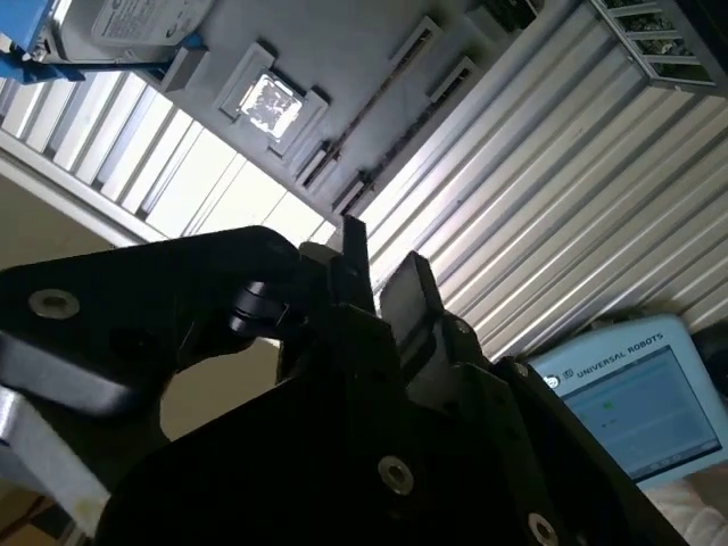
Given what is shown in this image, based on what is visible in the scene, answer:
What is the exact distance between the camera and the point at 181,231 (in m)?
0.381

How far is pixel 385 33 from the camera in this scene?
0.304m

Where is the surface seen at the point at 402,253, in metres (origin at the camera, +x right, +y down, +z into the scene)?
(0.034, -0.017, 0.391)

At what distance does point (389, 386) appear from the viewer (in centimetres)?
8.1

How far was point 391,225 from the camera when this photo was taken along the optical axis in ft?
1.243

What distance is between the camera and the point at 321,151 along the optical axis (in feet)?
1.054

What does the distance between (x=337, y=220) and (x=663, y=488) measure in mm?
460

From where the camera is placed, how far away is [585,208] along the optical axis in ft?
1.225

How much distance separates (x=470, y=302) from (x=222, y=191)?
23.8 centimetres

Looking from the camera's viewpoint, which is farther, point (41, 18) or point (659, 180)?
point (659, 180)

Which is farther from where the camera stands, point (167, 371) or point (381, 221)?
point (381, 221)

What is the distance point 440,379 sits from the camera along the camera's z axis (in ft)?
0.355

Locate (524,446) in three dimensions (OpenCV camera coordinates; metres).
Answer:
(0.030, 0.033, 0.084)

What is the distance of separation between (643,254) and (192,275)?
416 mm

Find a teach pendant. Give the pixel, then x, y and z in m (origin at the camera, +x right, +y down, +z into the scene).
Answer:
(637, 393), at (0.261, 0.115, 0.424)

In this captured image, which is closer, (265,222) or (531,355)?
(265,222)

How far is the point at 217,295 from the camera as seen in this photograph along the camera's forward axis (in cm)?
9.7

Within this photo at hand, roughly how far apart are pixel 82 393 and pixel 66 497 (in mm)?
15
